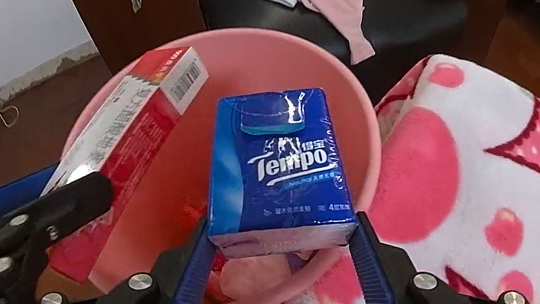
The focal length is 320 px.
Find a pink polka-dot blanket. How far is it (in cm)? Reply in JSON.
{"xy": [497, 195], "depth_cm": 17.8}
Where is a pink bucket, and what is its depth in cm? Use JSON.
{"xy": [242, 60], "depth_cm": 27.1}
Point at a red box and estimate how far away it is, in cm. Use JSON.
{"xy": [121, 139], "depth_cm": 13.5}
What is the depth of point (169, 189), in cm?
28.9
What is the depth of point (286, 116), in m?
0.138
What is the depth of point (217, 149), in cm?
12.9
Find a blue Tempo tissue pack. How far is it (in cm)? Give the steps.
Location: (279, 195)
Edges: (210, 179), (342, 166)
Apparent size = √((342 - 210)² + (179 - 166)²) = 133 px
True size ≈ 5.1 cm
Distance from the camera = focal length × true size / apparent size = 320 × 5.1 / 133 = 12.3 cm
